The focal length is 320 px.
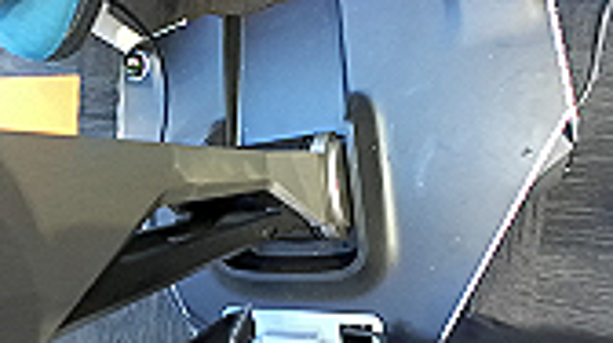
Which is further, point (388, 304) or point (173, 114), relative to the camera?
point (173, 114)

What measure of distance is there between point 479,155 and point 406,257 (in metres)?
0.14

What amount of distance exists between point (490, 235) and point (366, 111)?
0.668ft

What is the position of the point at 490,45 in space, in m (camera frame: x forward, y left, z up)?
(0.367, -0.223, 0.149)

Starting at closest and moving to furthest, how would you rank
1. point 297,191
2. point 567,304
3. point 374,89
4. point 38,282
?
point 38,282
point 297,191
point 374,89
point 567,304

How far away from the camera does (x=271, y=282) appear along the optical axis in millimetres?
440

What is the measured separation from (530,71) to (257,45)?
38.7 cm

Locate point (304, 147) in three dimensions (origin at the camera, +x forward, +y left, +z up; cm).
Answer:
(37.0, -0.8, 3.1)

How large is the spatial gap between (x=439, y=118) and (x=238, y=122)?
0.30 meters

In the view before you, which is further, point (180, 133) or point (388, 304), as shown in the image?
point (180, 133)

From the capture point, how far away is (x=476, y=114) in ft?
1.20

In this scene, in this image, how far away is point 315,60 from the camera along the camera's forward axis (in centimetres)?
48.6

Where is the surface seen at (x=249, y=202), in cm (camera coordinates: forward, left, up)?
(28.3, 4.2, -2.5)

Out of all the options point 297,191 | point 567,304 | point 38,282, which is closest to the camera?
point 38,282

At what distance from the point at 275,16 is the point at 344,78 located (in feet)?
0.58

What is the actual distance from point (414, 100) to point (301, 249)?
25.6cm

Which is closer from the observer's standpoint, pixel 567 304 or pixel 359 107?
pixel 359 107

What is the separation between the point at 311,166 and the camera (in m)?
0.32

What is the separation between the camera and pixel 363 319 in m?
0.39

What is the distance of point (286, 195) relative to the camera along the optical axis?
282 millimetres

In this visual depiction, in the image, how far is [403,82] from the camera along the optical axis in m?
0.40

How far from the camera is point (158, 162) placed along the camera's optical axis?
0.521ft

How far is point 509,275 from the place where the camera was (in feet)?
2.03
